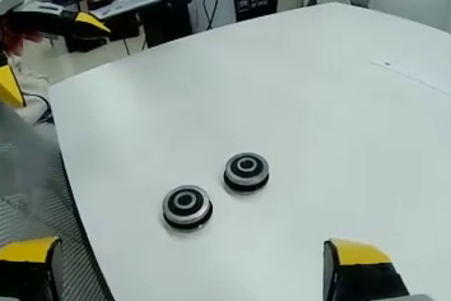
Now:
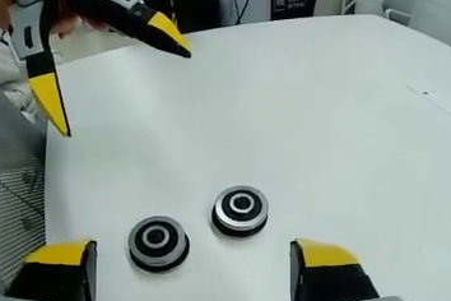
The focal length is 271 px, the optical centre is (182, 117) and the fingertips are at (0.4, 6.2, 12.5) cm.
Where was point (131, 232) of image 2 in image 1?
[164, 200]
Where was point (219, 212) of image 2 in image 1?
[230, 173]
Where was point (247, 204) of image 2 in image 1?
[251, 165]
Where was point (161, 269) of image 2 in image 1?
[192, 225]
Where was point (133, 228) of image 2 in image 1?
[164, 197]
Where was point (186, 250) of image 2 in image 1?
[211, 207]
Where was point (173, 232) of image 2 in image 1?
[199, 195]
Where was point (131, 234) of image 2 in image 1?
[164, 201]
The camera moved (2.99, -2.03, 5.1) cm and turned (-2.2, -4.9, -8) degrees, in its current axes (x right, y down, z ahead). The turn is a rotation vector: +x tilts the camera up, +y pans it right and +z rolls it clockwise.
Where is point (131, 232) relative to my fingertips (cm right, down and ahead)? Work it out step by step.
Match in image 1: (164, 200)
Lens distortion: significant, but it mostly cancels in the depth
Without the rotation = (164, 200) rotated by (2.2, 4.9, 8) degrees = (177, 187)
Parallax in x = 177 − 131 = 46 px
Pixels from centre = 177 − 182 = -5 px
Depth = (focal length × move right − pixels from centre × move ahead) ÷ parallax = (271 × 2.99 − (-5) × 5.1) ÷ 46 = (810.29 − (-25.5)) ÷ 46 = 835.79 ÷ 46 = 18.2 cm
Right of the camera ≈ -3.7 cm
Down from the camera ≈ 8.4 cm
Offset = (right, down, depth) − fingertips = (-3.7, 8.4, 18.2) − (0.4, 6.2, 12.5) = (-4.1, 2.2, 5.7) cm
Between the fingers? no
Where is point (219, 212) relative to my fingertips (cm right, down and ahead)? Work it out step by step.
Match in image 1: (230, 173)
Lens distortion: small
Without the rotation = (230, 173) rotated by (2.2, 4.9, 8) degrees = (246, 171)
Parallax in y = 171 − 212 = -41 px
Pixels from centre = 171 − 117 = 54 px
Depth = (focal length × move down − pixels from centre × move ahead) ÷ parallax = (271 × (-2.03) − 54 × 5.1) ÷ (-41) = (-550.13 − 275.4) ÷ (-41) = -825.53 ÷ (-41) = 20.1 cm
Right of the camera ≈ 2.9 cm
Down from the camera ≈ 7.4 cm
Offset = (right, down, depth) − fingertips = (2.9, 7.4, 20.1) − (0.4, 6.2, 12.5) = (2.5, 1.2, 7.6) cm
Between the fingers? no
